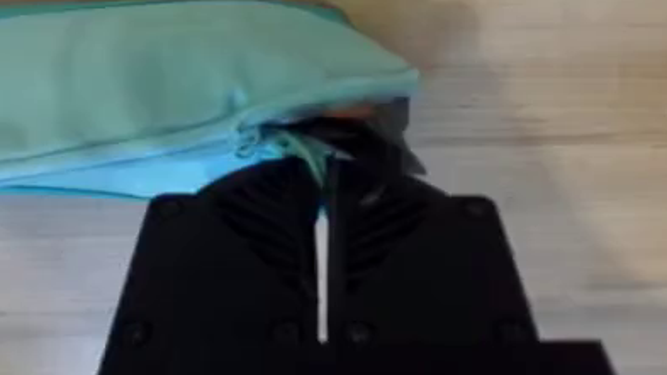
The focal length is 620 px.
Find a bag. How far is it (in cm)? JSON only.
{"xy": [106, 89], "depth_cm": 20.7}
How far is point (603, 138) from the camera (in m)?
0.302
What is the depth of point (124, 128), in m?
0.201
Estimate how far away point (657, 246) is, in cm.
33.1
